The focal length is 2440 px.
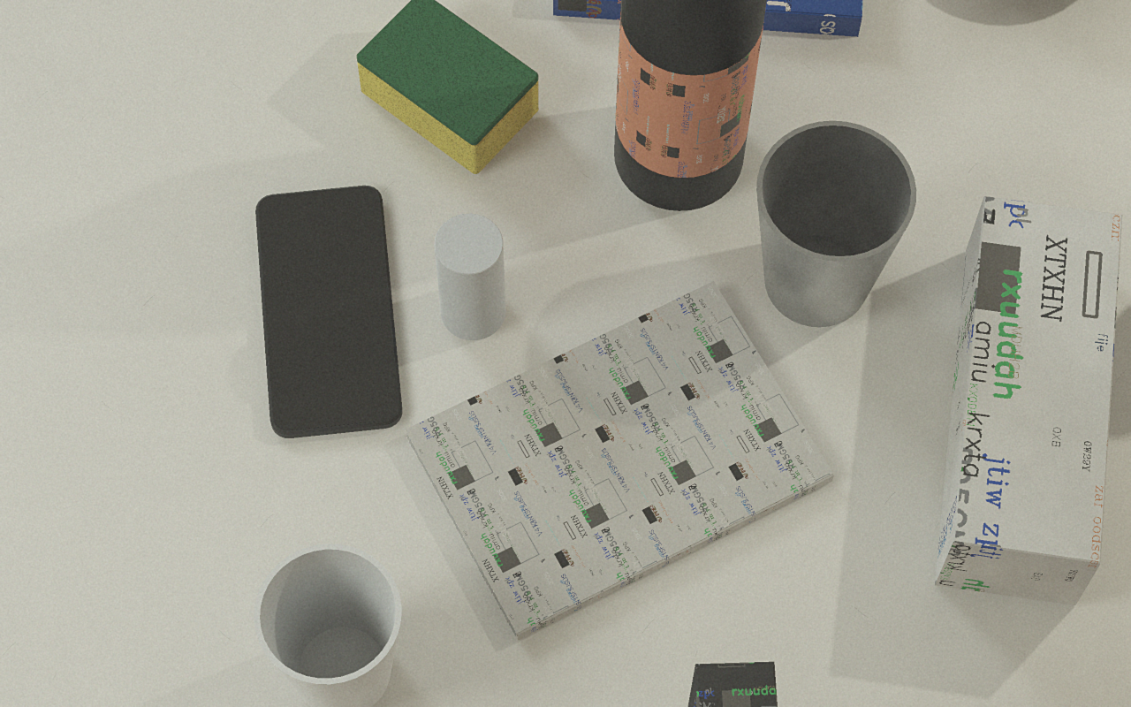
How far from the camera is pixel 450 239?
1.311m

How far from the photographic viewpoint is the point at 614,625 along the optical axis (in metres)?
1.308

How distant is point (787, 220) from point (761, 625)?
0.763 feet

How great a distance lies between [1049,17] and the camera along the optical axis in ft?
4.824

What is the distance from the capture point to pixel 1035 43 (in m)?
1.463

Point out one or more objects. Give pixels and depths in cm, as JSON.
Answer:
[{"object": "cylinder", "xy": [470, 276], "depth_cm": 130.5}, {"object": "sponge", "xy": [448, 82], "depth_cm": 140.2}]

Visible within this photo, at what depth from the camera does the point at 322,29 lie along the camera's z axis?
1464mm

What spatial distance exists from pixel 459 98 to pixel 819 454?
29.0cm

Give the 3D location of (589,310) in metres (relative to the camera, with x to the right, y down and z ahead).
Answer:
(0.014, -0.024, 1.387)

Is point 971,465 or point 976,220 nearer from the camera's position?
point 971,465

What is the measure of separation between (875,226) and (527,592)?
282mm

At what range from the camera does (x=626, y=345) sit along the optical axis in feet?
4.485

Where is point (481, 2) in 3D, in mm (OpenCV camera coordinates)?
(-51, -212, 1473)

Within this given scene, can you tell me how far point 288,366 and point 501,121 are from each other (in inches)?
7.36

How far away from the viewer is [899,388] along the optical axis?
1367 mm

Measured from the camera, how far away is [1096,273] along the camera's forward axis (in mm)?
1323

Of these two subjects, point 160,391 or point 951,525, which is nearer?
point 951,525
